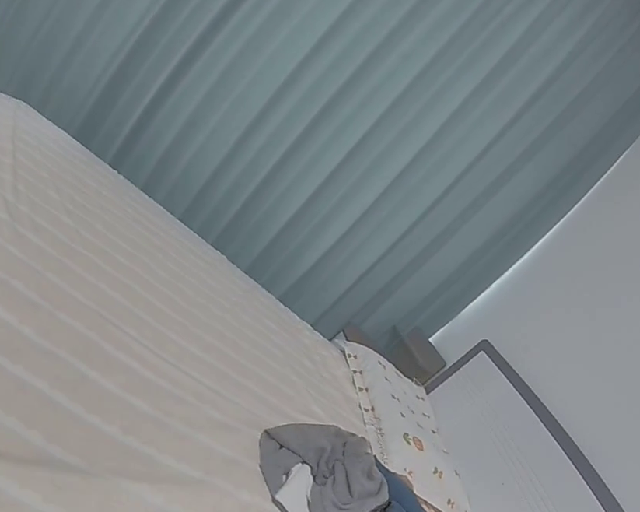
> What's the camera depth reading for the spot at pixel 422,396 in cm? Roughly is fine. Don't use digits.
One hundred sixty centimetres
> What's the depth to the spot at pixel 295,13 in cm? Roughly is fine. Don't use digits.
One hundred fifty-three centimetres
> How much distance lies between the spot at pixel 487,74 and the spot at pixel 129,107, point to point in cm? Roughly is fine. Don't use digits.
One hundred forty-seven centimetres
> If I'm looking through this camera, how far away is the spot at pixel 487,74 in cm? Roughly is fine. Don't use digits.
One hundred sixty-nine centimetres
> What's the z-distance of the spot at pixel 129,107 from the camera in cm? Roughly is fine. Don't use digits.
One hundred fifty-three centimetres
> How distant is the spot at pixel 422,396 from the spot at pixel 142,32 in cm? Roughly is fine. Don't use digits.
One hundred eighty-three centimetres
